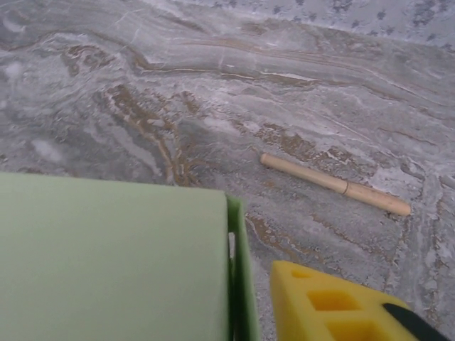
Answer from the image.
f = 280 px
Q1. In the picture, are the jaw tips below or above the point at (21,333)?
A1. The jaw tips appear above the point at (21,333) in the picture.

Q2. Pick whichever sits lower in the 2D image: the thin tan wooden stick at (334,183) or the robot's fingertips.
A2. In the 2D image, the robot's fingertips appear lower than the thin tan wooden stick at (334,183).

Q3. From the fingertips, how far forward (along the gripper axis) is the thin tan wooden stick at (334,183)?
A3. Close to 14.9 cm.

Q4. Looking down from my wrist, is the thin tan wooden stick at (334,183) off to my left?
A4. no

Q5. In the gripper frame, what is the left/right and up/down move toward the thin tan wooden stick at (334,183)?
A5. The gripper should go 9.4 cm to the right and 4.4 cm down.

